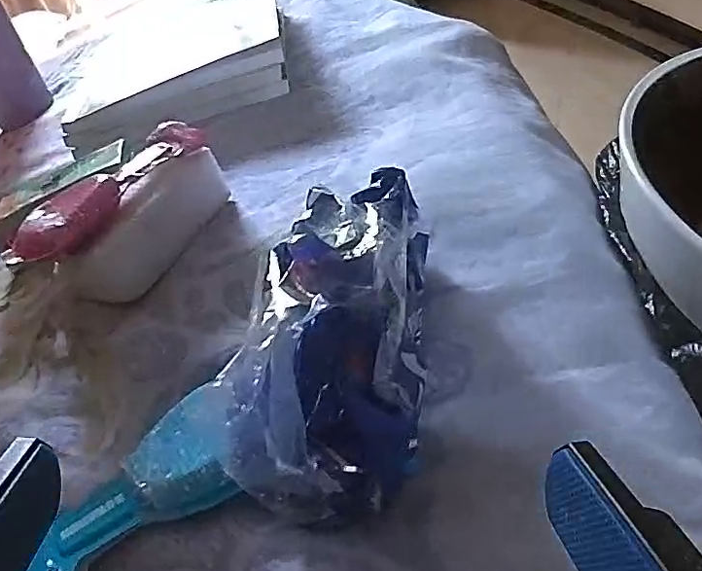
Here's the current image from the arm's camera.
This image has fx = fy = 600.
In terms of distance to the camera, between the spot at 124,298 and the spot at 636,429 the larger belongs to the spot at 124,298.
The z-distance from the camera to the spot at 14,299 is 9.6 in.
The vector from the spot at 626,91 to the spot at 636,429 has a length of 44.7 in.
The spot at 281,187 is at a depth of 9.9 in.
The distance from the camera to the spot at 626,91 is 42.2 in.
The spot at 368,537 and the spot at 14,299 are 7.8 in apart.
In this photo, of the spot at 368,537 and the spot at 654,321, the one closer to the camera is the spot at 368,537.
